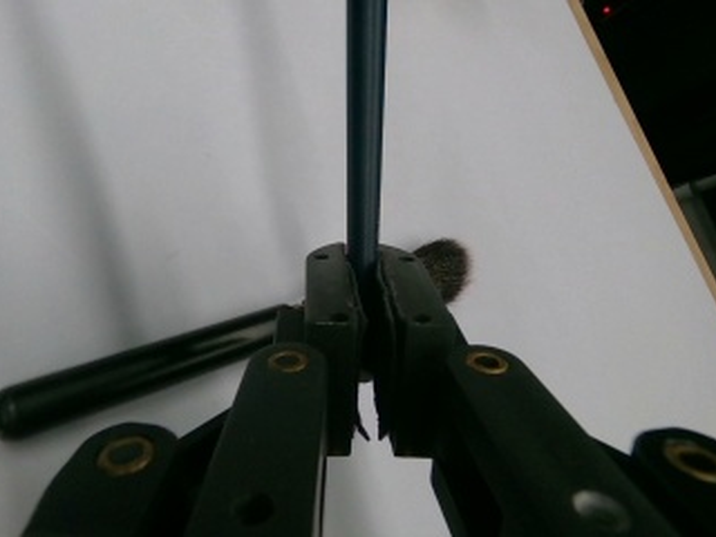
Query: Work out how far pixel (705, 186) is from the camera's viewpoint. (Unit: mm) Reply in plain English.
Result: The estimated depth of pixel (705, 186) from the camera is 1425 mm.
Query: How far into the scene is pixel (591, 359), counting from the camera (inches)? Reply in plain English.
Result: The estimated depth of pixel (591, 359) from the camera is 9.7 in.
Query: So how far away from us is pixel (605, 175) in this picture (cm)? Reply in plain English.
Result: The estimated depth of pixel (605, 175) from the camera is 32.5 cm.
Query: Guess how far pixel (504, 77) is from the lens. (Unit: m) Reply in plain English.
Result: Pixel (504, 77) is at a depth of 0.287 m.
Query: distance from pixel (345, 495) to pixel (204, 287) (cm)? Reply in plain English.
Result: The distance from pixel (345, 495) to pixel (204, 287) is 7.3 cm.
